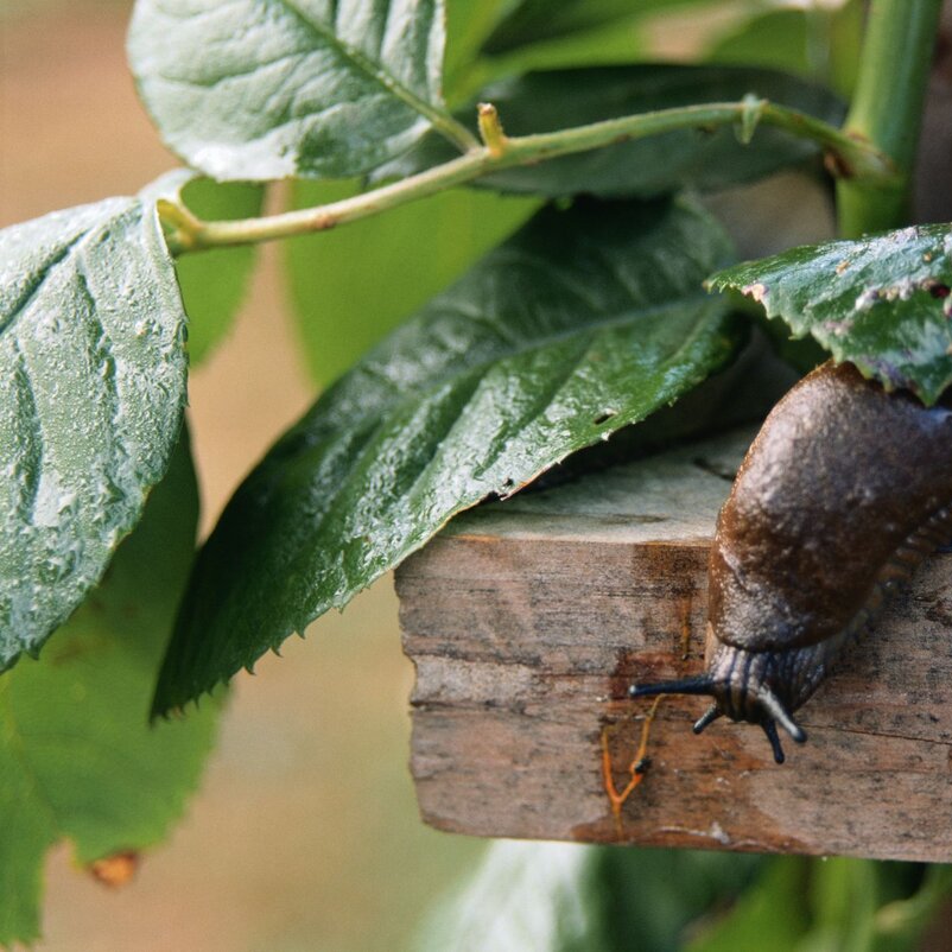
Query: How far off is the orange thread on wood at (633, 767) from the green stem at (525, 154) in millimetres?
Result: 75
Query: What distance is there between the slug at (950, 487) and pixel (351, 83) in millimetres?
Result: 93
Query: what depth is the slug at (950, 487) at
Use millimetres.
Result: 198
Query: How far is the green stem at (525, 154) from where the picture was taken in millimetres?
Result: 221
Query: Depth of the orange thread on wood at (633, 767) from the viewer in millimetres?
Result: 215
Query: Pixel (413, 553): more than 90 millimeters from the lens or not?
Result: yes
